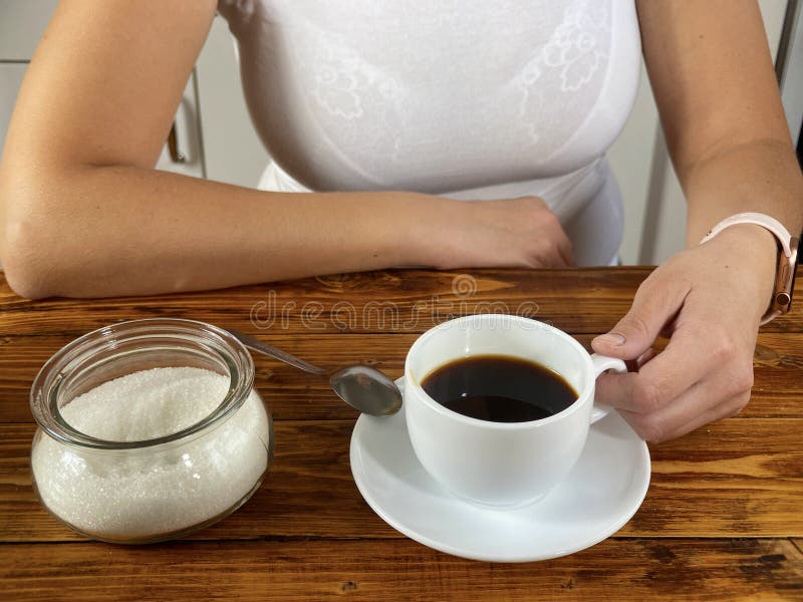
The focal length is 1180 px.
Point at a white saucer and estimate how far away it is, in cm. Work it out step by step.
Location: (502, 530)
Endpoints: (359, 490), (642, 500)
Span in the image = sqrt((642 - 359)**2 + (500 - 490)**2) = 283 px
Real span ~ 14.1 cm
Depth = focal length * real span / span in the image = 1180 * 14.1 / 283 = 58.8 cm
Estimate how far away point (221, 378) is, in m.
0.62
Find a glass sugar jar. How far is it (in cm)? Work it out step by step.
Location: (149, 430)
Endpoints: (32, 469), (257, 394)
Span in the image = sqrt((257 - 32)**2 + (469 - 394)**2) = 237 px
Real span ~ 11.7 cm
Depth = focal length * real span / span in the image = 1180 * 11.7 / 237 = 58.3 cm
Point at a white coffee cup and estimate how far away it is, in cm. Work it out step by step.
Location: (490, 442)
Endpoints: (438, 481), (570, 336)
Span in the image = sqrt((570 - 438)**2 + (481 - 336)**2) = 196 px
Real span ~ 9.5 cm
Depth = focal length * real span / span in the image = 1180 * 9.5 / 196 = 57.2 cm
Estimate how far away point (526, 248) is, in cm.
86.8
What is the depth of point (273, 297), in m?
0.79
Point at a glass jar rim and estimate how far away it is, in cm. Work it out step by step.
Location: (112, 340)
Endpoints: (30, 396), (251, 360)
Span in the image = sqrt((251 - 30)**2 + (396 - 360)**2) = 224 px
Real span ~ 11.4 cm
Depth = focal length * real span / span in the image = 1180 * 11.4 / 224 = 60.1 cm
